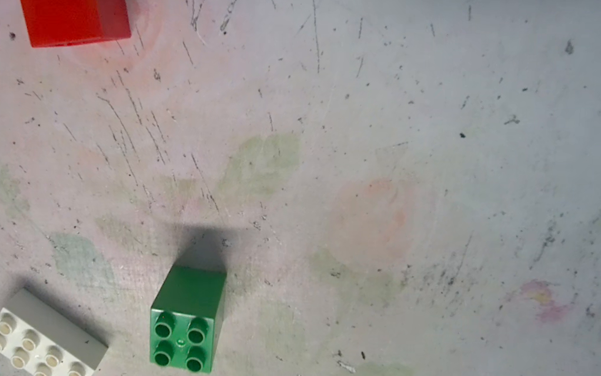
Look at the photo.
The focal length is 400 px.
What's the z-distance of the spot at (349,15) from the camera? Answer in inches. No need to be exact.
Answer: 7 inches
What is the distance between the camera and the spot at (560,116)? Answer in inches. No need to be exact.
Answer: 8 inches
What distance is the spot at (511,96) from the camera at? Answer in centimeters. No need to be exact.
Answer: 20 centimeters
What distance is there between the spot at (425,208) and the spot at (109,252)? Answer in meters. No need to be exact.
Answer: 0.17 meters
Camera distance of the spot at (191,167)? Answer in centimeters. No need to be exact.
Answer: 20 centimeters
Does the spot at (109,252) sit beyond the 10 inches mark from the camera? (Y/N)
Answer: N
